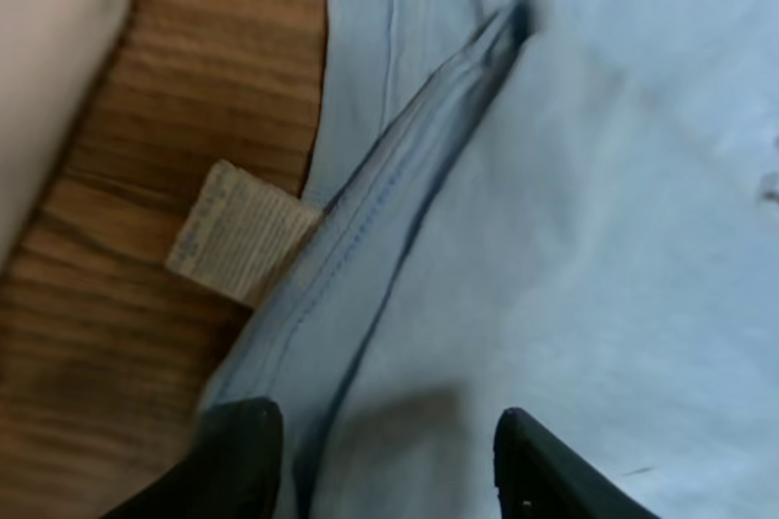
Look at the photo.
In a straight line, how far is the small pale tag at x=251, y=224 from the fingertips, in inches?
2.1

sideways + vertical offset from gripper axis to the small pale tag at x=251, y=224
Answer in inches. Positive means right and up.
[-1.2, 1.3]

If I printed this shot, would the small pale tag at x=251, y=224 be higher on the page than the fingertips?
yes

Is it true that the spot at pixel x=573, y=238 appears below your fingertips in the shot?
no

